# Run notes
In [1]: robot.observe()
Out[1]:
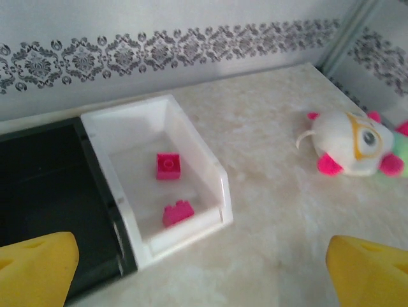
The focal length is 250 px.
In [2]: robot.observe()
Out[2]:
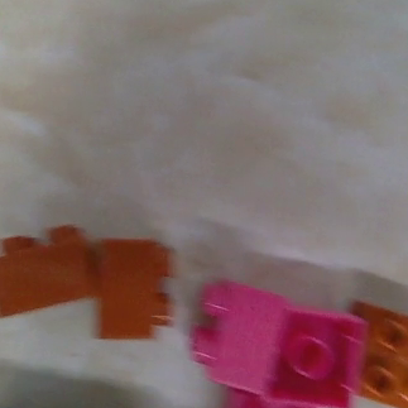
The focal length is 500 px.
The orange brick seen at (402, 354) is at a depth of seventeen centimetres.
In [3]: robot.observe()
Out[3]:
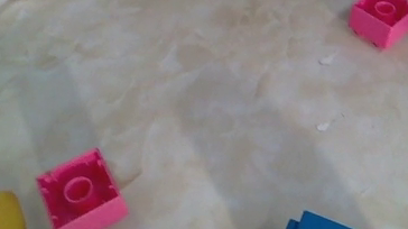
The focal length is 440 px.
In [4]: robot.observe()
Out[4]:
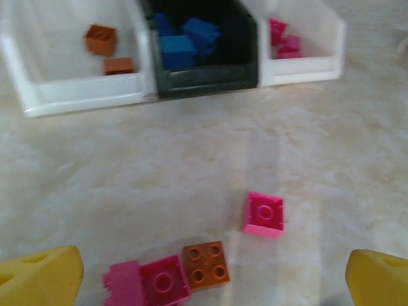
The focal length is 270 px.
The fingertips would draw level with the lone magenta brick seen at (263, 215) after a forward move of twelve centimetres.
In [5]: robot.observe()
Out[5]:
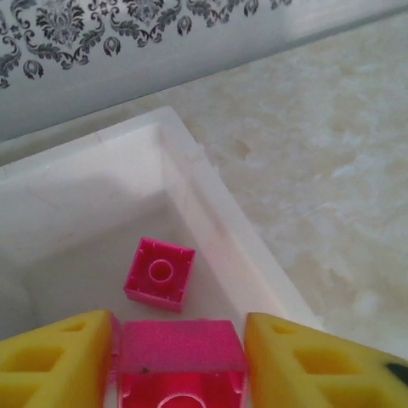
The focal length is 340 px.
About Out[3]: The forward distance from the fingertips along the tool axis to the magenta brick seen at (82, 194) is nine centimetres.
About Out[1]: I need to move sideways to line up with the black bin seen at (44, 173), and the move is twenty centimetres to the left.
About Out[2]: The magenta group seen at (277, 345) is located seven centimetres from the end effector's fingertips.
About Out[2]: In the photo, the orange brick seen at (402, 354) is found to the right of the gripper.
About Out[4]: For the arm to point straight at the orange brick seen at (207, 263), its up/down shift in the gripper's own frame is eight centimetres down.
